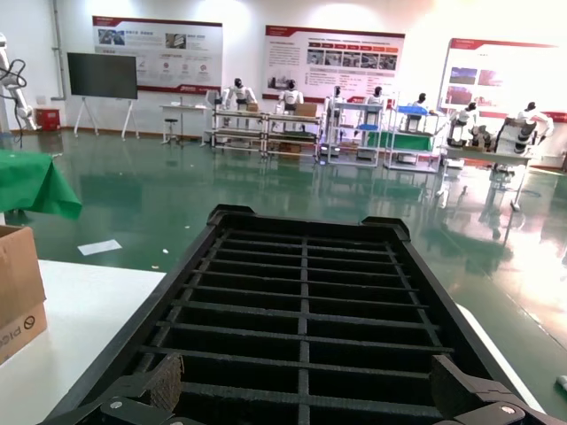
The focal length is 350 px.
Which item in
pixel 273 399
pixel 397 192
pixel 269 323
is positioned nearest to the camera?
pixel 273 399

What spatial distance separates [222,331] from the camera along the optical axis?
0.337 meters

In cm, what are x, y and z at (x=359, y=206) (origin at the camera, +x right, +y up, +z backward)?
(81.0, 8.8, -381.9)

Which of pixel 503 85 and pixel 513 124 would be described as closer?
pixel 513 124

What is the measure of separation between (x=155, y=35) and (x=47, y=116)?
2.493 meters

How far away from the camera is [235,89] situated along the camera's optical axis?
6.147 metres

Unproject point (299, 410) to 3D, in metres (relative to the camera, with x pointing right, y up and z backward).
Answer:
(0.011, -0.142, -0.250)

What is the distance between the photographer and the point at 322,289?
0.443 m

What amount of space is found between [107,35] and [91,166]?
3255 millimetres

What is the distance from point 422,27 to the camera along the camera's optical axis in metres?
5.779

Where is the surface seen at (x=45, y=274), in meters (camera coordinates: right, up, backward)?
(-0.461, -0.114, -0.660)

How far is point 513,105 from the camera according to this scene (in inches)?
223.93

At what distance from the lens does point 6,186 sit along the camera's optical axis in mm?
1584

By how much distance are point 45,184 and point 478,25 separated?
651.6cm

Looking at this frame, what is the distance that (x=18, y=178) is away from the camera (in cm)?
163.7

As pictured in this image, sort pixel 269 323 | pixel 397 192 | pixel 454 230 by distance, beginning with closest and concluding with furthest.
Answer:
pixel 269 323 < pixel 454 230 < pixel 397 192

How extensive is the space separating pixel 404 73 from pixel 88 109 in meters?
5.893

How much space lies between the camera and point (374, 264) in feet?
1.697

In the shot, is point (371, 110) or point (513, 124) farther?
point (371, 110)

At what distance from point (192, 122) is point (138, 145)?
1094 millimetres

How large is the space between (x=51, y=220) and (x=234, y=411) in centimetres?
314.7

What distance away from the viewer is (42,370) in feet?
1.432
